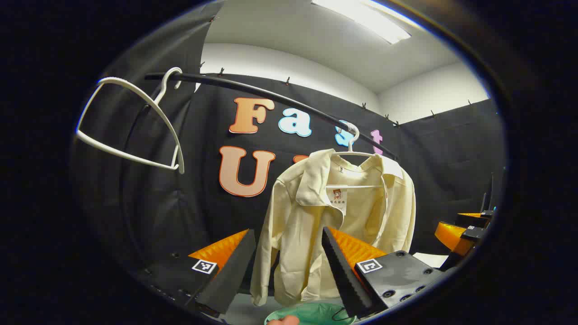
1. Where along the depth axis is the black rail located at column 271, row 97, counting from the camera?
26.5 centimeters
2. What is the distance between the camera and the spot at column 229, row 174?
79.7 centimeters
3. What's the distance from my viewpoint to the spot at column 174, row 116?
66.1 centimeters
